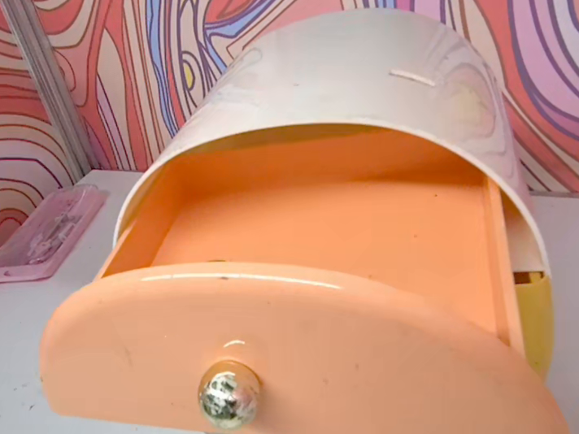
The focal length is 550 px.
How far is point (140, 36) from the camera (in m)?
0.785
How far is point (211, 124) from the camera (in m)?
0.275
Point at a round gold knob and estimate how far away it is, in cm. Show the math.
Position in the image: (228, 391)
Endpoints: (199, 389), (258, 401)
Size in pixels = √((258 - 199)² + (401 - 389)²) = 60 px
Actual size ≈ 2.1 cm
Distance from the camera = focal length · actual size / size in pixels = 550 · 2.1 / 60 = 19.2 cm
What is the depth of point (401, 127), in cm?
23.4
